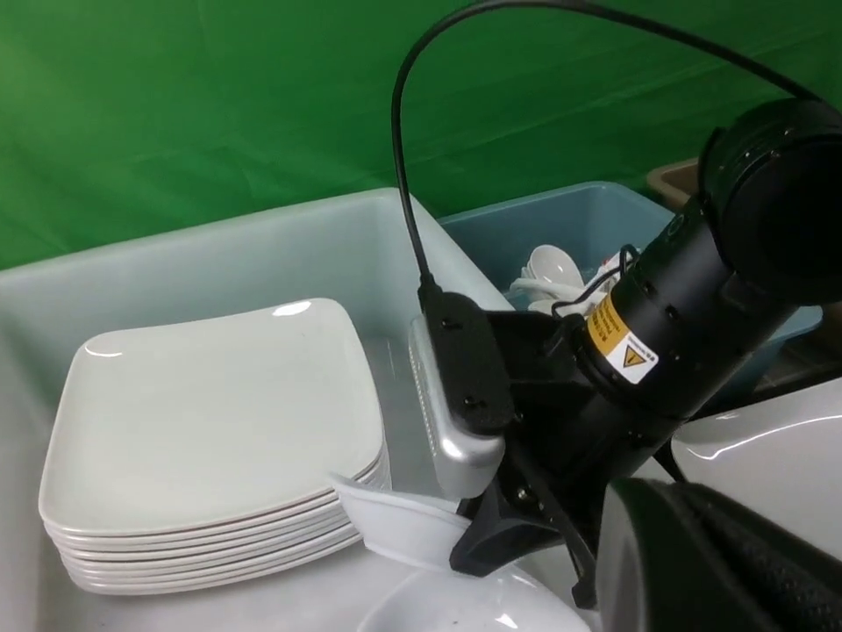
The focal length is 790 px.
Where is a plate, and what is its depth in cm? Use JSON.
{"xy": [210, 402], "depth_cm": 62.1}
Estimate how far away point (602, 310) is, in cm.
34.2
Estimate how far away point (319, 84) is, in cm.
70.9
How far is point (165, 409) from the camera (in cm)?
62.0
